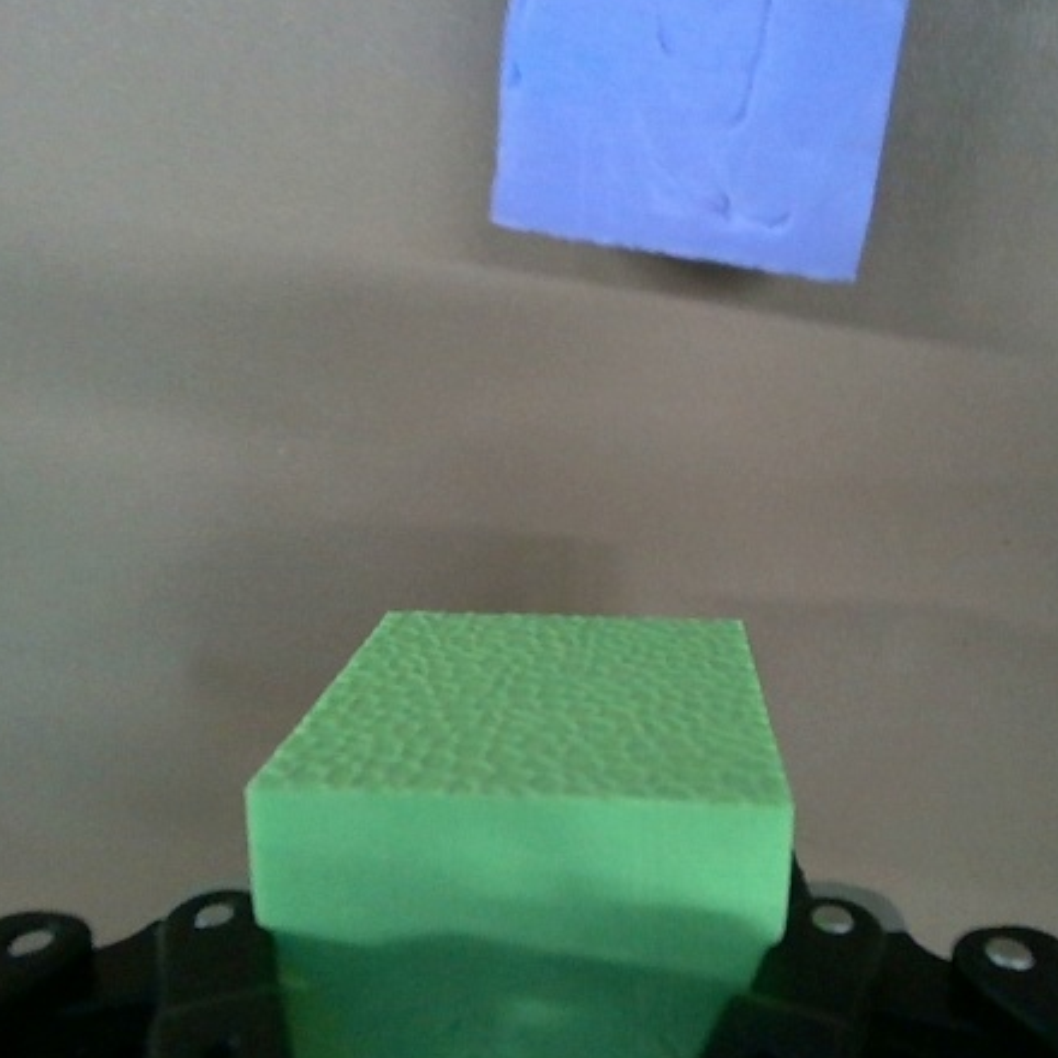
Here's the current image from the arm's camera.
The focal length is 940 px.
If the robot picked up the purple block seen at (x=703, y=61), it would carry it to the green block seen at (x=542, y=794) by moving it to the left in the frame.
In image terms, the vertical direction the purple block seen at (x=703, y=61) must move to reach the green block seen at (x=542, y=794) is down.
